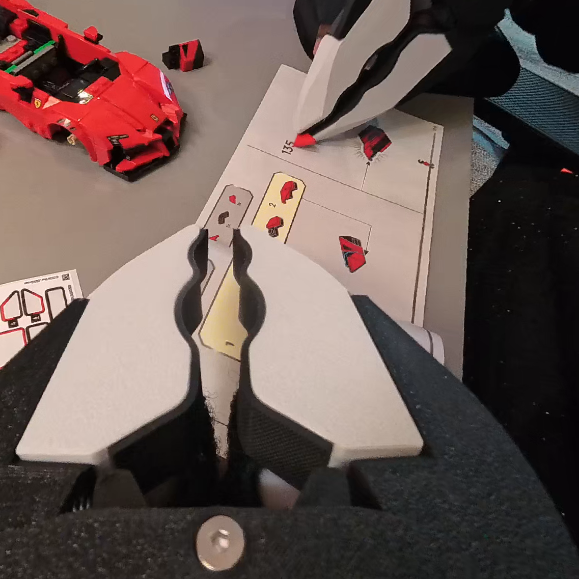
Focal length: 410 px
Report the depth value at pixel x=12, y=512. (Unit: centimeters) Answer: Approx. 5.4 cm.
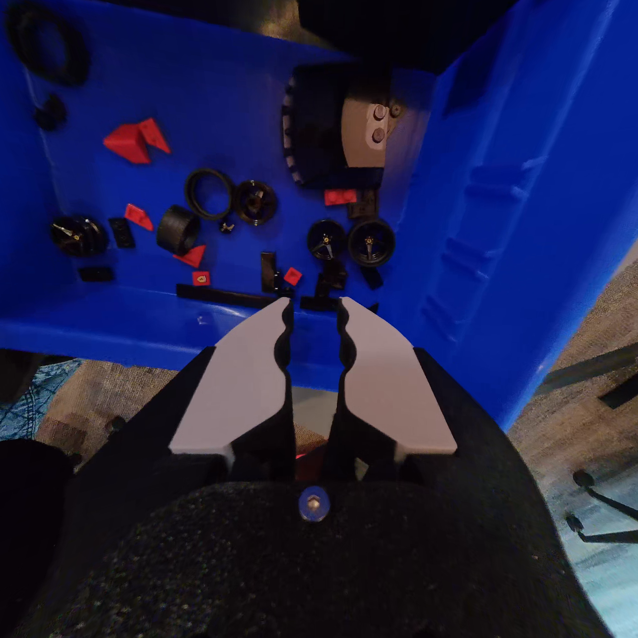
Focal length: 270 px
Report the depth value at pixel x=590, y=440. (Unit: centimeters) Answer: Approx. 118.5 cm.
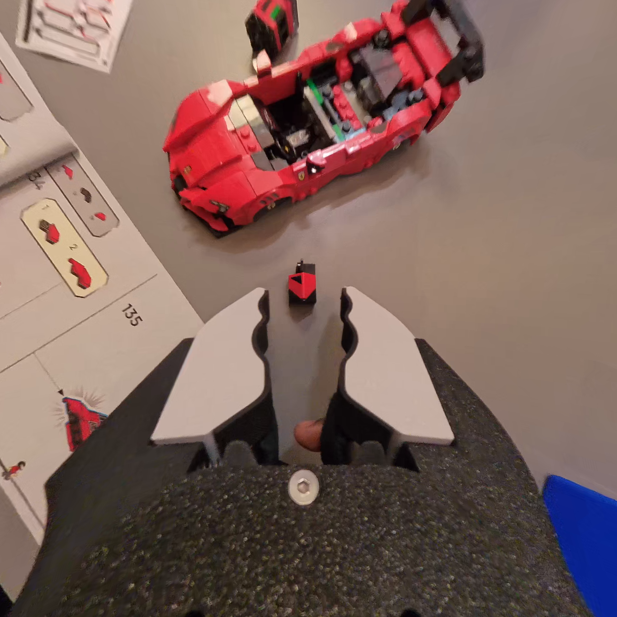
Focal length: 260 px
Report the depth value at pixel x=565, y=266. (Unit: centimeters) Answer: Approx. 17.9 cm.
